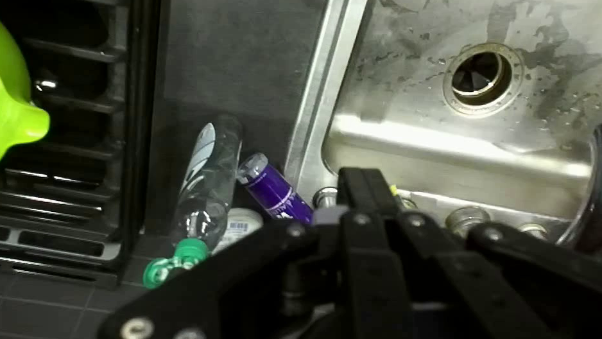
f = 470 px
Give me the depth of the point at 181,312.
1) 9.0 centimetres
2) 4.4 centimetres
1) 9.0 centimetres
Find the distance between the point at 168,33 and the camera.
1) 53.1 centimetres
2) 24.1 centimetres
1) 53.1 centimetres
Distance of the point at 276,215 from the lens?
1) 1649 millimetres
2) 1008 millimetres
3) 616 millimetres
3) 616 millimetres
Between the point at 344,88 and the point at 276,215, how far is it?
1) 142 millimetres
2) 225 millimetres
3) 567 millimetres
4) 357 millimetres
2) 225 millimetres
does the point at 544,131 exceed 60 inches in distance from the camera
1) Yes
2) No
2) No
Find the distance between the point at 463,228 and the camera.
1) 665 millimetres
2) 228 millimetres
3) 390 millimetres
1) 665 millimetres
